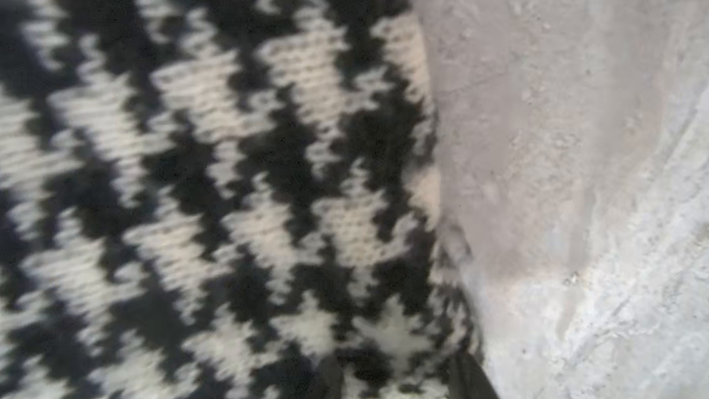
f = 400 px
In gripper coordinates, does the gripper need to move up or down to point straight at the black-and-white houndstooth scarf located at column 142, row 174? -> up
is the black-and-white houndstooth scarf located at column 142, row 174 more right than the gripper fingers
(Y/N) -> N
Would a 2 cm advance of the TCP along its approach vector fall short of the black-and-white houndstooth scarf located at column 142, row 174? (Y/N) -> N
